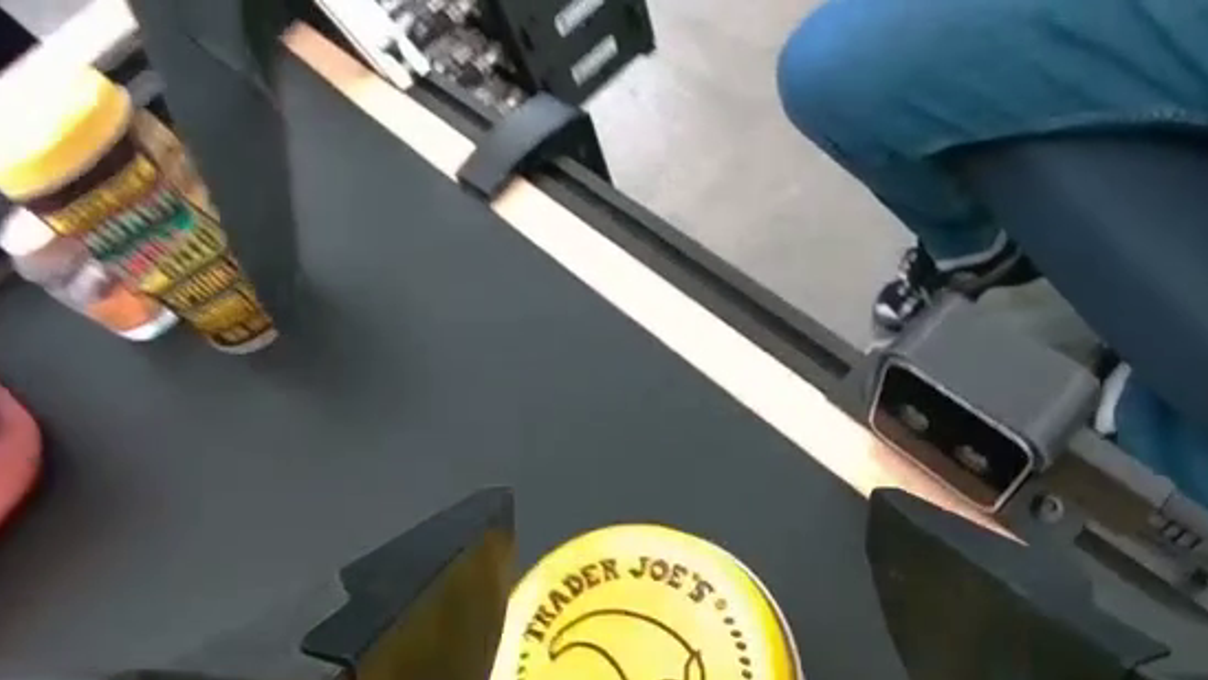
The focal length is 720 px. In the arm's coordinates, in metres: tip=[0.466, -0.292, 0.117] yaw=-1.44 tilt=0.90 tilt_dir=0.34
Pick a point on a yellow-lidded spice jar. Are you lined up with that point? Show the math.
Yellow-lidded spice jar: pixel (60, 155)
Where the gripper would land, going straight down: (700, 534)
Gap right in the image: about -0.195 m
Gap up in the image: about 0.142 m
Image right, in the arm's axes = (cos(yaw), sin(yaw)) = (cos(-1.44), sin(-1.44)) = (0.130, -0.991)
Image up, in the arm's axes = (-sin(yaw), cos(yaw)) = (0.991, 0.130)
Move = gap right * image right + gap up * image up = -0.195 * (0.130, -0.991) + 0.142 * (0.991, 0.130) = (0.115, 0.212) m
Goal = tip + move = (0.466, -0.292) + (0.115, 0.212) = (0.581, -0.080) m
Length of the move = sqrt(0.115^2 + 0.212^2) = 0.241 m
Lined up (within 0.02 m)? 0.241 >= 0.02, so no
